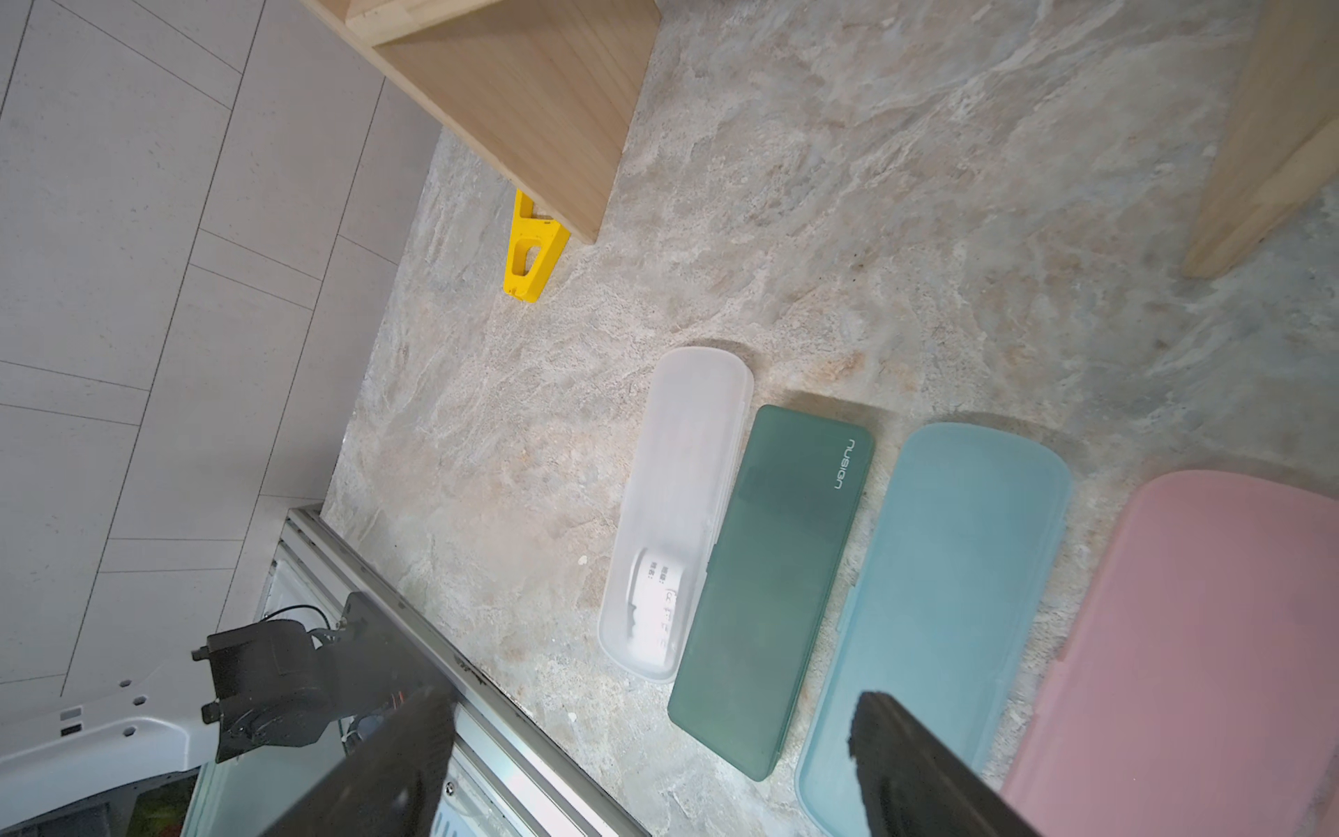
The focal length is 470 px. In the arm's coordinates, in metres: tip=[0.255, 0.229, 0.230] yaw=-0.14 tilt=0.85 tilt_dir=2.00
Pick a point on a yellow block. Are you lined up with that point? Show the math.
Yellow block: at (541, 234)
Going straight down, the gripper lands at: (845, 610)
Offset right in the image ≈ -0.248 m
Offset up in the image ≈ 0.302 m
Image right, in the arm's axes = (cos(yaw), sin(yaw)) = (cos(-0.14), sin(-0.14)) = (0.990, -0.140)
Image up, in the arm's axes = (-sin(yaw), cos(yaw)) = (0.140, 0.990)
Move = offset right × image right + offset up × image up = -0.248 × (0.990, -0.140) + 0.302 × (0.140, 0.990) = (-0.203, 0.334) m
Goal = tip + move = (0.255, 0.229) + (-0.203, 0.334) = (0.052, 0.563) m
Distance to move = √((-0.203)² + 0.334²) = 0.391 m
Lined up (within 0.02 m)? 0.391 ≥ 0.02, so no
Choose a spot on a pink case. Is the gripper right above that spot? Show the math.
Pink case: at (1183, 734)
Going straight down, the gripper lands at: (845, 610)
Offset right in the image ≈ 0.131 m
Offset up in the image ≈ -0.039 m
Image right, in the arm's axes = (cos(yaw), sin(yaw)) = (cos(-0.14), sin(-0.14)) = (0.990, -0.140)
Image up, in the arm's axes = (-sin(yaw), cos(yaw)) = (0.140, 0.990)
Move = offset right × image right + offset up × image up = 0.131 × (0.990, -0.140) + (-0.039) × (0.140, 0.990) = (0.124, -0.057) m
Goal = tip + move = (0.255, 0.229) + (0.124, -0.057) = (0.379, 0.172) m
Distance to move = √(0.124² + (-0.057)²) = 0.136 m
Lined up (within 0.02 m)? 0.136 ≥ 0.02, so no
